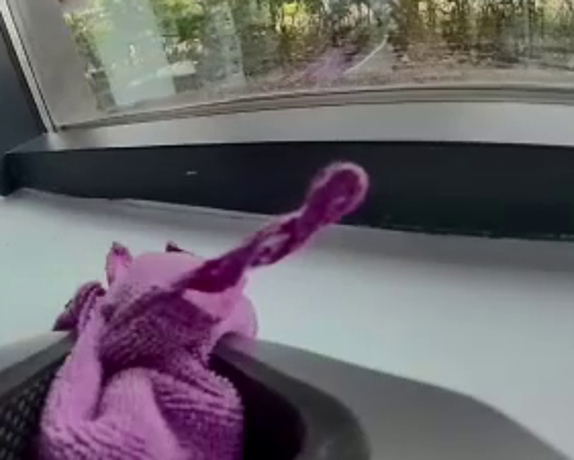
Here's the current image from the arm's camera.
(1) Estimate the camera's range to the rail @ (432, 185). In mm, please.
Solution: Around 166 mm
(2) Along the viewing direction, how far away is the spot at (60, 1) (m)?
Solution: Around 0.234 m
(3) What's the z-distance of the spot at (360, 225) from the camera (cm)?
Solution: Around 19.0 cm
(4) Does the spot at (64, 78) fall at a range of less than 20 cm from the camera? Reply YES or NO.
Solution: NO
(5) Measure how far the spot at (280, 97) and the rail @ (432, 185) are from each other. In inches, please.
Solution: Around 5.1 in
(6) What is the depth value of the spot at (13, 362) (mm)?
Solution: Around 57 mm
